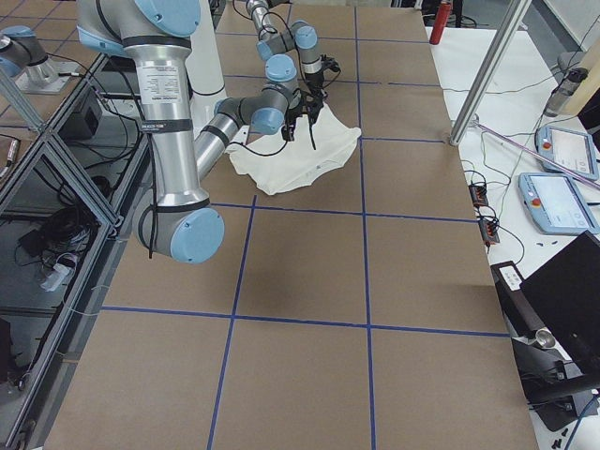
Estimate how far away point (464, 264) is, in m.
1.118
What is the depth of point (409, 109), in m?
1.572
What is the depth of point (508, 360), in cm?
95.1
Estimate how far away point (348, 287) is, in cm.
107.1
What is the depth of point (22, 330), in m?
1.713
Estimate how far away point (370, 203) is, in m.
1.260
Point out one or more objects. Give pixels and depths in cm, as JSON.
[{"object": "cream cat print t-shirt", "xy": [272, 165], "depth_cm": 134.7}, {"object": "white hook reacher stick", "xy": [476, 121], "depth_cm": 166.7}, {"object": "aluminium side frame", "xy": [66, 177], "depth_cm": 173.5}, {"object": "red cylinder bottle", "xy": [437, 32], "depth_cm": 205.6}, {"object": "aluminium frame post", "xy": [515, 15], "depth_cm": 102.1}]
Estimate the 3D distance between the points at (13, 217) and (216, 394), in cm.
196.1
